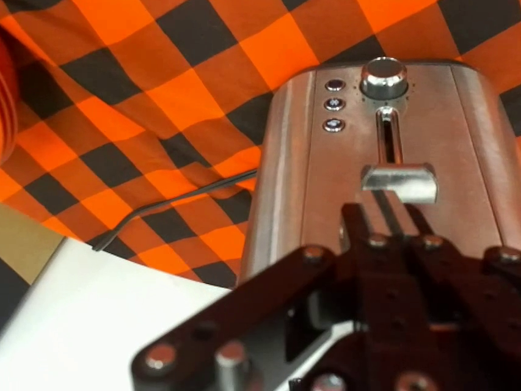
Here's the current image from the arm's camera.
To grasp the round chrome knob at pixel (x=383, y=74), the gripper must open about 25 millimetres.
